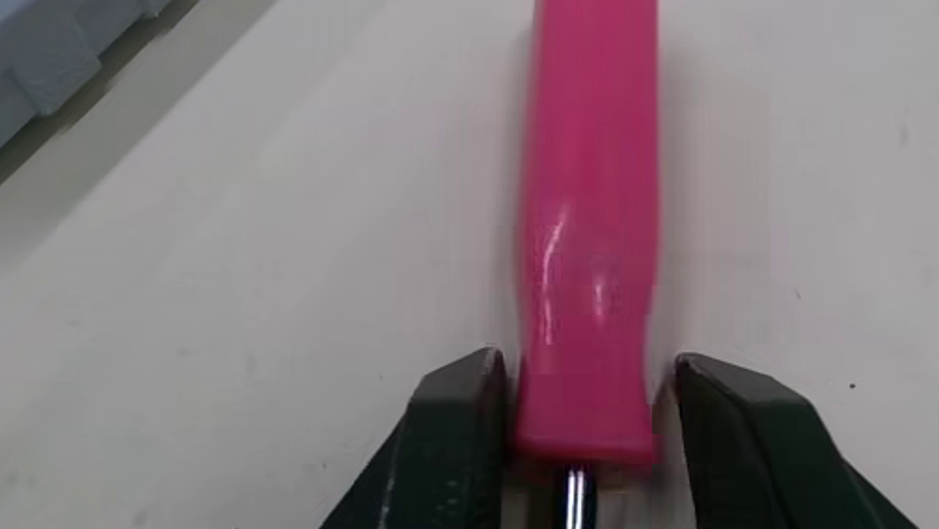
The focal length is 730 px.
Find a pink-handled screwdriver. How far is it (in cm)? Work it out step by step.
Location: (589, 211)
Endpoints: (523, 351), (644, 352)
Size in pixels = √((644 − 523)² + (352 − 351)²) = 121 px
Actual size ≈ 1.5 cm
Distance = focal length × actual size / size in pixels = 730 × 1.5 / 121 = 9.0 cm
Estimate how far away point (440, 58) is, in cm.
13.0
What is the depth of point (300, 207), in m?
0.115
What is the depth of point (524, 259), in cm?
9.8
